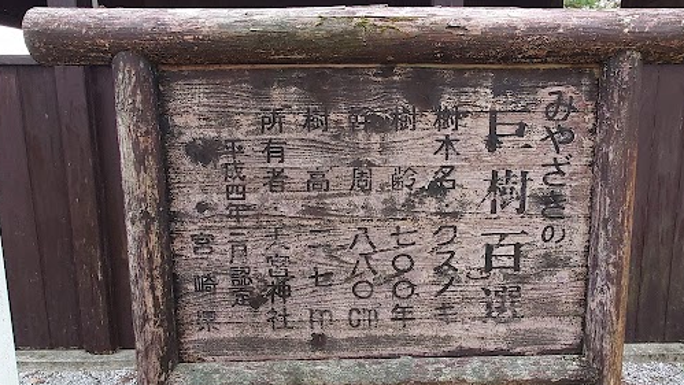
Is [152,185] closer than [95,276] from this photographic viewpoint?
Yes

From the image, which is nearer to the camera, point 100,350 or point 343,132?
point 343,132

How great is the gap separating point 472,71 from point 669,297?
2712 mm

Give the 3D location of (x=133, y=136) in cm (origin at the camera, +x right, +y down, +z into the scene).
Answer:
(-57, -16, 148)

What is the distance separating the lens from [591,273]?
152 cm

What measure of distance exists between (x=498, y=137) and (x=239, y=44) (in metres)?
0.77

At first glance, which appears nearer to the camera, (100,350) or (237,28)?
(237,28)

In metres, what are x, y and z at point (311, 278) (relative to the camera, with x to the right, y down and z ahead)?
(-0.09, 0.26, 1.58)

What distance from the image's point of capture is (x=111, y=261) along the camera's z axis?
3.27 m

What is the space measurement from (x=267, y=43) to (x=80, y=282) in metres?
2.53

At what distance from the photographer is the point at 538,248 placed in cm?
153

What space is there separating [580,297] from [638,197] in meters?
1.95

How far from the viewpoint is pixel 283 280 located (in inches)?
62.2

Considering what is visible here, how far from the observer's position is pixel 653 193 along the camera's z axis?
3.11 m

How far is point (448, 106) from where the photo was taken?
1463 millimetres

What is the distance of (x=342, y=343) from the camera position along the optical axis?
161 cm

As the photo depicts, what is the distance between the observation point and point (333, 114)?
148cm

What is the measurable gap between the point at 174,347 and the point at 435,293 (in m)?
0.80

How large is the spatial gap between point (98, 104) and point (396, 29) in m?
2.35

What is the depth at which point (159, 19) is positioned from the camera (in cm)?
141

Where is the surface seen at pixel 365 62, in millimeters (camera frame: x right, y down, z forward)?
(68, -364, 1433)
